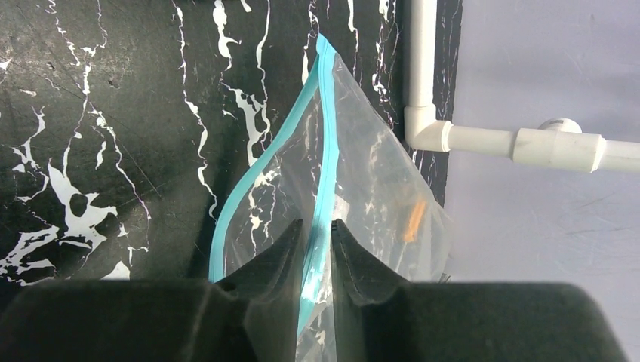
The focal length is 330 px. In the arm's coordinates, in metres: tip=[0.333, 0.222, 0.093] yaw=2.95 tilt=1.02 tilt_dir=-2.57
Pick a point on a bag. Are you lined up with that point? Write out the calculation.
Bag: at (325, 190)
Where the gripper would land if lowered vertically: (316, 226)
Error right in the picture ≈ 0.004 m
Error up in the picture ≈ 0.016 m
Picture right, in the arm's axes = (cos(yaw), sin(yaw)) = (cos(2.95), sin(2.95)) = (-0.982, 0.190)
Picture up, in the arm's axes = (-sin(yaw), cos(yaw)) = (-0.190, -0.982)
Move = error right × picture right + error up × picture up = 0.004 × (-0.982, 0.190) + 0.016 × (-0.190, -0.982) = (-0.007, -0.015) m
New position = tip + move = (0.333, 0.222) + (-0.007, -0.015) = (0.326, 0.207) m
Length of the move = √((-0.007)² + (-0.015)²) = 0.017 m
Lined up (within 0.02 m)? 0.017 < 0.02, so yes
